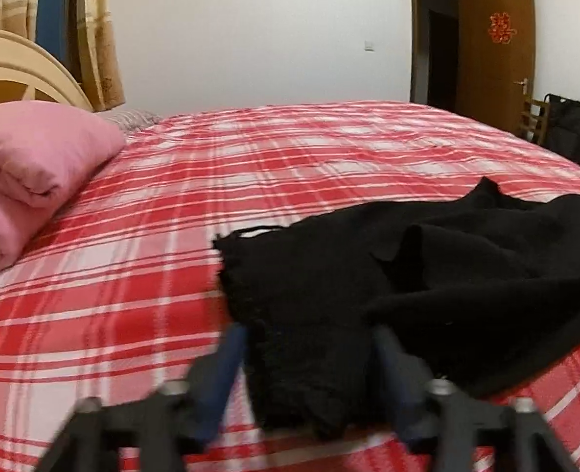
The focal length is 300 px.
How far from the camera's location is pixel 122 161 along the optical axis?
1.679 ft

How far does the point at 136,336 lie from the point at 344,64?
229.8 centimetres

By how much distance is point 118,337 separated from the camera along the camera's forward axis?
154 millimetres

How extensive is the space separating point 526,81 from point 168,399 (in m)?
2.799

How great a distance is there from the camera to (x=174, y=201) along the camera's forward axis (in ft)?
1.072

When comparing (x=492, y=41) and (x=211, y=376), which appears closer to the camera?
(x=211, y=376)

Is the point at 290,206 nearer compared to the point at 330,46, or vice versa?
the point at 290,206

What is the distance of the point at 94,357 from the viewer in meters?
0.141

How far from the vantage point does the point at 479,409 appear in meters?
0.060

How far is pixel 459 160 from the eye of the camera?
0.489 meters

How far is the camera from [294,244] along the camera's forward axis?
0.188 metres

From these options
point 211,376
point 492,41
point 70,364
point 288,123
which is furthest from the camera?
point 492,41

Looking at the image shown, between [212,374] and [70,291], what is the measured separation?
0.611 ft

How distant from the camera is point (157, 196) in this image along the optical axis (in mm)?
344

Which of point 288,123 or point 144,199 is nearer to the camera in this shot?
point 144,199

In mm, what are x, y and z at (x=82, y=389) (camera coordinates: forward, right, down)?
(122, -118, 83)

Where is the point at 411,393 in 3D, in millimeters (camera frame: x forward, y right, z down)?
(69, 33, 43)

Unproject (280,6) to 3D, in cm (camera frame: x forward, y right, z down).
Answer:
(162.5, -8.4, -159.5)

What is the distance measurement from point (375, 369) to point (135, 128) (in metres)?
1.026

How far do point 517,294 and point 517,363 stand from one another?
0.043 m

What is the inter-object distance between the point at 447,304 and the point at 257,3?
2191 mm

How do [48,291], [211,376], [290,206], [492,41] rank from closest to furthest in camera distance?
[211,376] → [48,291] → [290,206] → [492,41]

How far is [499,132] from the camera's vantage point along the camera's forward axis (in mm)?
890
